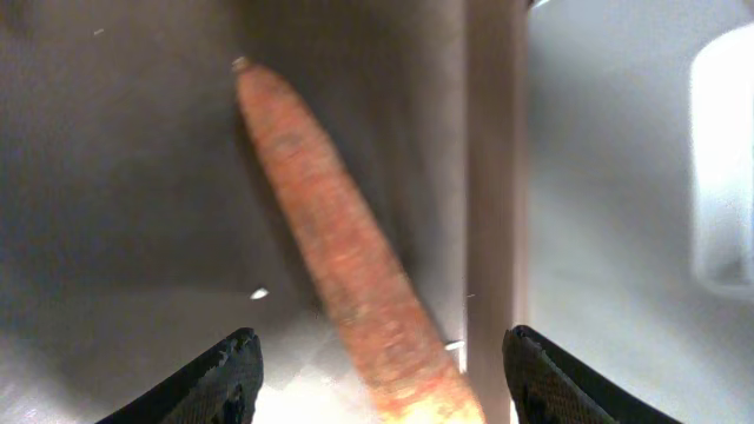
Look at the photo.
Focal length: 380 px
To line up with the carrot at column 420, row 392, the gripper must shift right.
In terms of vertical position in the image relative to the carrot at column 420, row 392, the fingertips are further up.
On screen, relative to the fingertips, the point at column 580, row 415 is lower.
